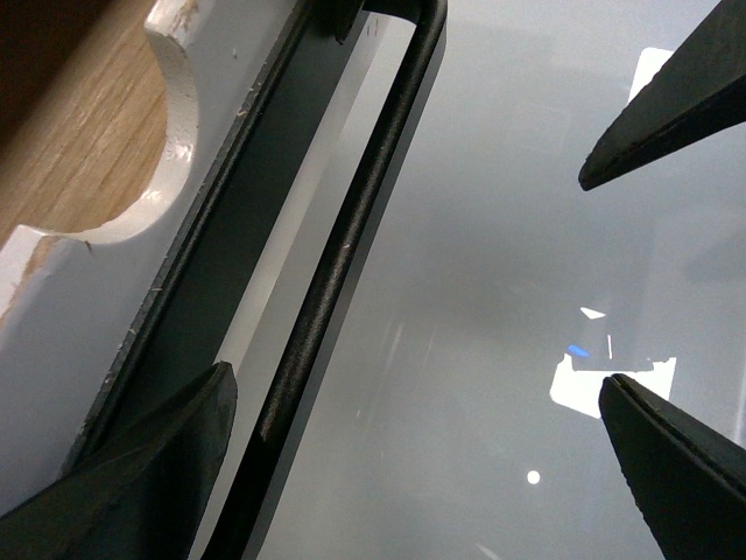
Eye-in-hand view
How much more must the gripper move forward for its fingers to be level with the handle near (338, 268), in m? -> 0.007
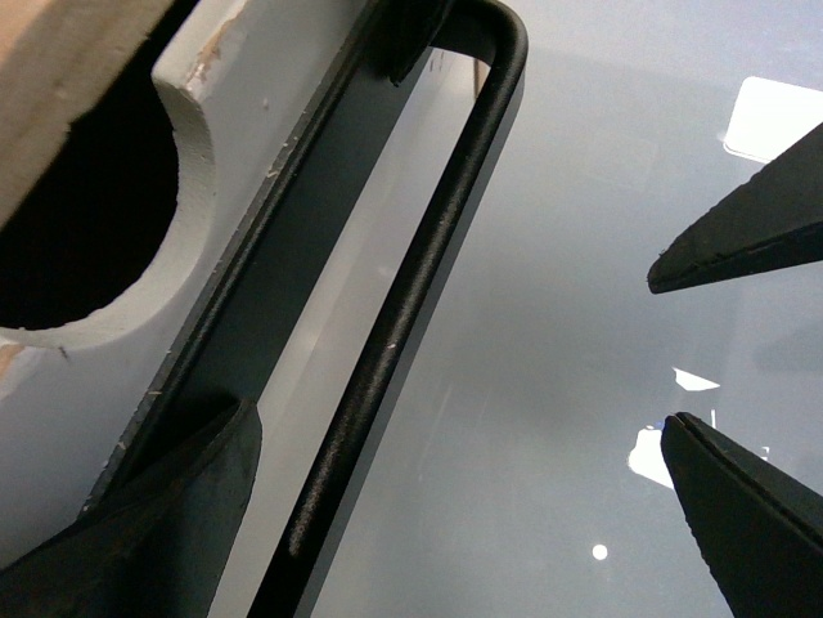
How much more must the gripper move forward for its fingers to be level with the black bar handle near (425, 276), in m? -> 0.006
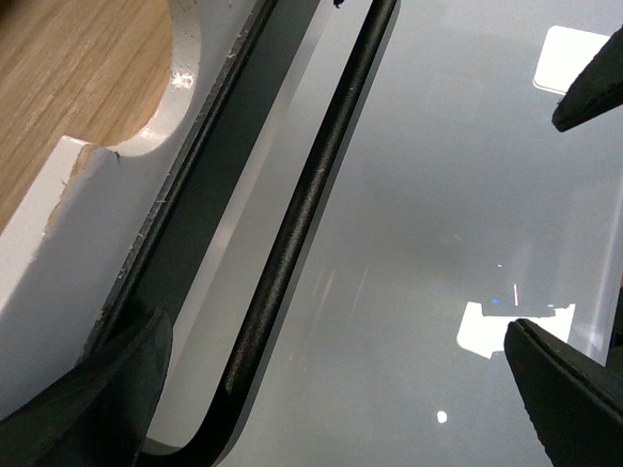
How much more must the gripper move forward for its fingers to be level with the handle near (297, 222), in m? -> 0.012
